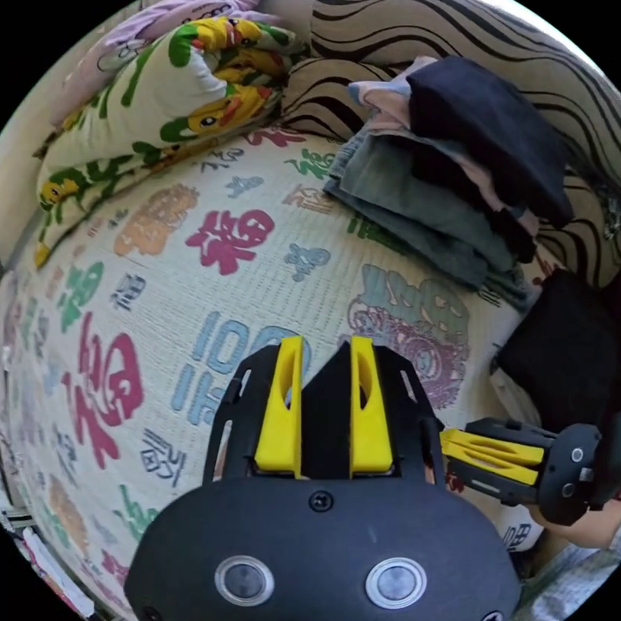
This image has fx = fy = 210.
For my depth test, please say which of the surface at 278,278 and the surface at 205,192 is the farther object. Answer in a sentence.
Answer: The surface at 205,192 is the farther one.
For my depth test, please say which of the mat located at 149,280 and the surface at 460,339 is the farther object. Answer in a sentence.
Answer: The mat located at 149,280 is the farther one.
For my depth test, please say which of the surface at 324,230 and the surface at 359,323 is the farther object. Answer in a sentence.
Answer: The surface at 324,230 is the farther one.
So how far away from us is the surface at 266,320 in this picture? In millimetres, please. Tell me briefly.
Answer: Estimated at 251 mm.
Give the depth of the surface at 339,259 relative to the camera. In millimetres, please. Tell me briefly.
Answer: Depth: 285 mm.
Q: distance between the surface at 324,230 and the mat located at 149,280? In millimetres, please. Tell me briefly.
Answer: Approximately 277 mm.
